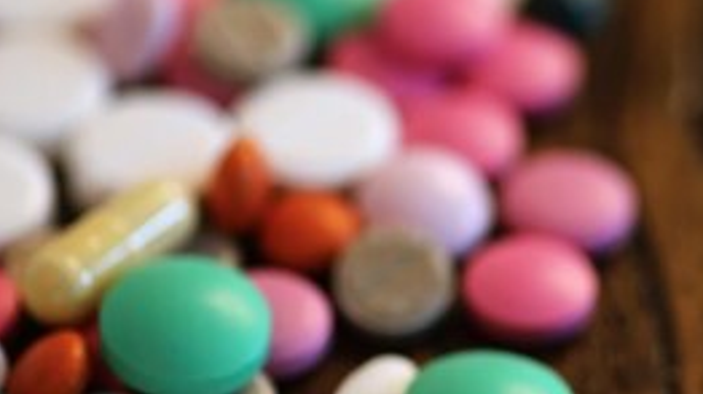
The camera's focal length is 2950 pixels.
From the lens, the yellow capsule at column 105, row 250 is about 210 millimeters away.
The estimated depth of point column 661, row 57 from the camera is 240 millimeters.
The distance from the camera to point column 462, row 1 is 237 millimeters.
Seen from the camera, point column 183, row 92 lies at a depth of 234 millimeters.
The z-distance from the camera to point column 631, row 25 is 244 millimeters.
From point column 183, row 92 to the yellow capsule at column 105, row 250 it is 28 millimeters.
